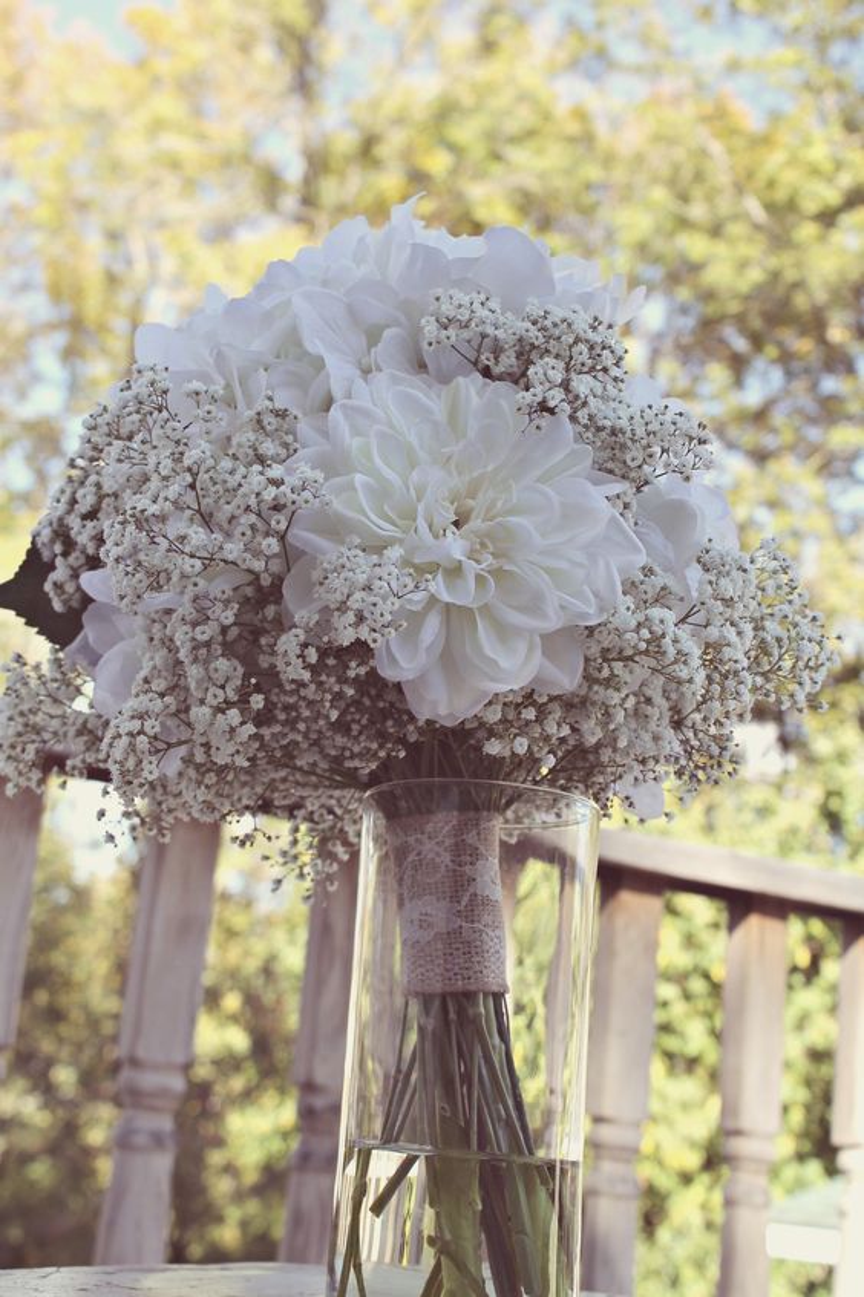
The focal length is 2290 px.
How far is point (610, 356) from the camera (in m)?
1.053
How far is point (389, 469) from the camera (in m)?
1.031
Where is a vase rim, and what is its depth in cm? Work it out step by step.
Position in the image: (512, 786)
Endpoints: (371, 786), (598, 807)
Span in pixels = √((598 − 371)² + (807 − 786)²) = 228 px
True span ≈ 11.1 cm
Distance = focal length × true span / span in pixels = 2290 × 11.1 / 228 = 111.5 cm
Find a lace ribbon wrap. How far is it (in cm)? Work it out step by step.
Position in the image: (449, 902)
Endpoints: (440, 812), (458, 989)
Span in pixels = √((458 − 440)² + (989 − 812)²) = 178 px
True span ≈ 8.5 cm
Distance = focal length × true span / span in pixels = 2290 × 8.5 / 178 = 109.4 cm
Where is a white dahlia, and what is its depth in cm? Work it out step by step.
Position in the image: (469, 536)
Endpoints: (359, 386), (576, 683)
Span in pixels = √((576 − 359)² + (683 − 386)²) = 368 px
True span ≈ 16.5 cm
Distance = focal length × true span / span in pixels = 2290 × 16.5 / 368 = 102.7 cm
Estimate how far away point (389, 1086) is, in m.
1.074
